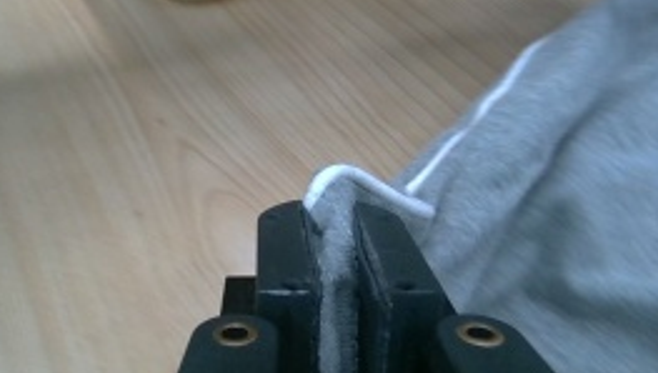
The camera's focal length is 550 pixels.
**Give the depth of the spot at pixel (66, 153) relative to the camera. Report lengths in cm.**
It's 21.8 centimetres away.

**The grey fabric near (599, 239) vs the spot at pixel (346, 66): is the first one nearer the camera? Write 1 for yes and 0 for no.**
1

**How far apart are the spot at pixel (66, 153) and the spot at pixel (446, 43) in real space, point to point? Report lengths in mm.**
174 millimetres

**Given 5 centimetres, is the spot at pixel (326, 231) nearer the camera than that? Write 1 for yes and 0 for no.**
0

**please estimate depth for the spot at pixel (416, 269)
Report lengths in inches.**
Somewhere near 3.4 inches.

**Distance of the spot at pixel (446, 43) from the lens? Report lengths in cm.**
Roughly 25.5 centimetres.

